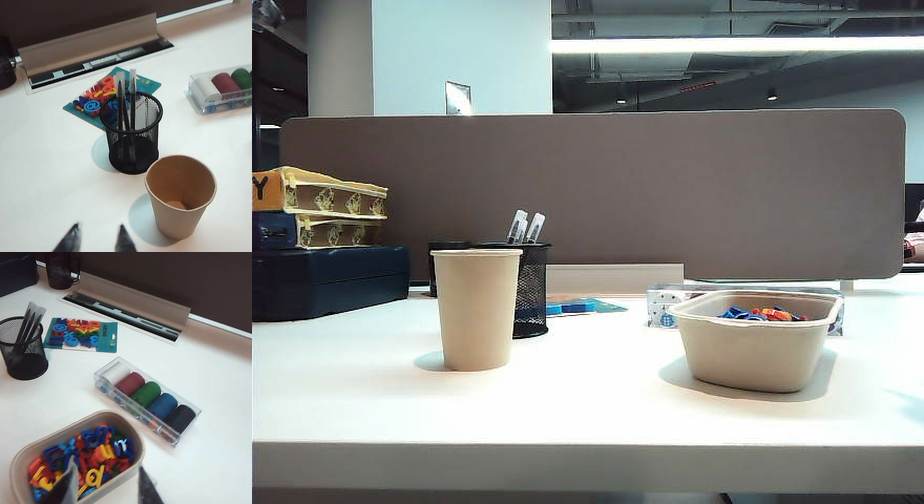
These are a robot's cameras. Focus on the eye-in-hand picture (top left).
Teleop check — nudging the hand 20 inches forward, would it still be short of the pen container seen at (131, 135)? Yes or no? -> No.
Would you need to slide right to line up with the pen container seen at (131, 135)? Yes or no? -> Yes.
